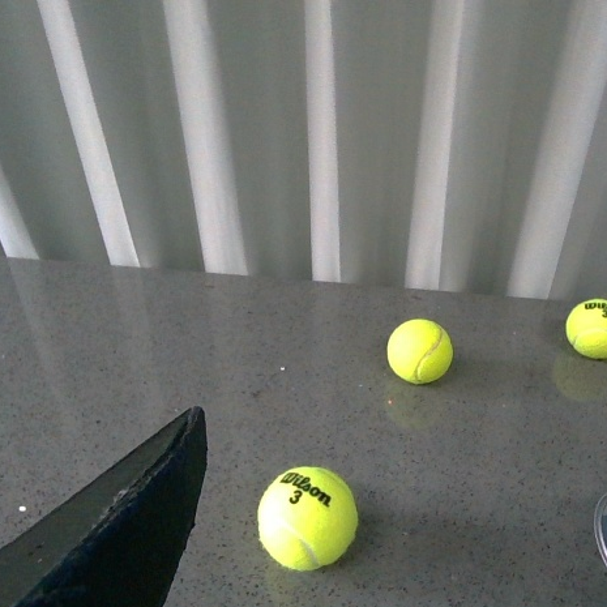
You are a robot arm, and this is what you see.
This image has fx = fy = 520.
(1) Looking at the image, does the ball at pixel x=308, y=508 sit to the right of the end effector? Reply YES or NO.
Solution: NO
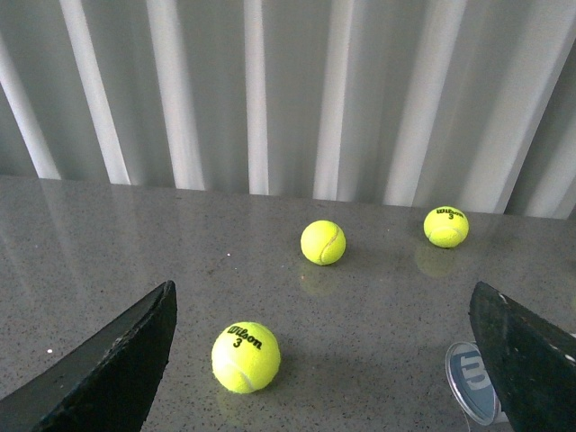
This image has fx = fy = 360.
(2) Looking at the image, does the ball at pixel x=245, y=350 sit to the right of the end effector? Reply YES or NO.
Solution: NO
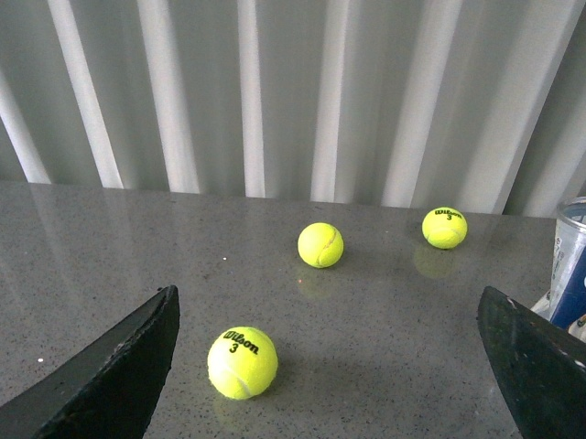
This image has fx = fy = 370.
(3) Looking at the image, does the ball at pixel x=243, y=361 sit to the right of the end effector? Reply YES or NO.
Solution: NO
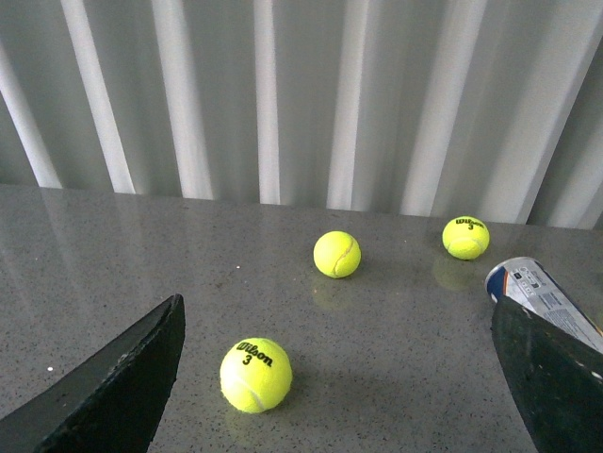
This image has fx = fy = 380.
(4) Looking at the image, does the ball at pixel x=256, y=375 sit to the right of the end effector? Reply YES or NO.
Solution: NO
